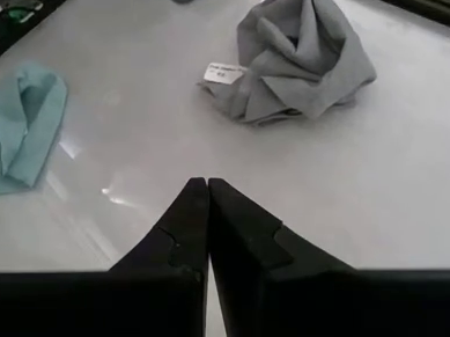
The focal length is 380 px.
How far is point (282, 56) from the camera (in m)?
0.410
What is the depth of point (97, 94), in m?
0.527
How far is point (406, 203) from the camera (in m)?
0.352
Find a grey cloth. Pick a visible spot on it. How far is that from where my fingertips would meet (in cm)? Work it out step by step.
Where the fingertips would meet: pixel (211, 193), depth: about 10.9 cm
Grey cloth: pixel (302, 55), depth: about 37.6 cm
Ahead = object depth - fingertip depth = 37.6 - 10.9 = 26.7 cm
Right of the fingertips: about 11.8 cm
Down from the fingertips: about -9.4 cm
Distance = sqrt(ahead^2 + right^2 + down^2) = sqrt(26.7^2 + 11.8^2 + (-9.4)^2) = 30.7 cm
